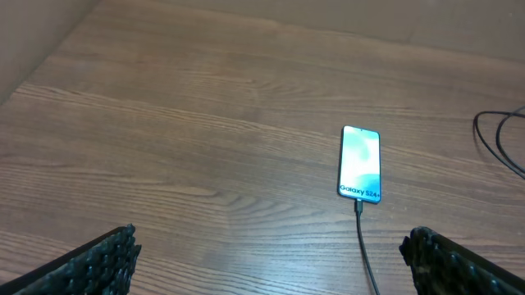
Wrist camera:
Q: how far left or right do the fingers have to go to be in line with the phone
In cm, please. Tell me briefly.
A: Around 18.0 cm right.
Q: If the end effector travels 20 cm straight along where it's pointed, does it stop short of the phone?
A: Yes
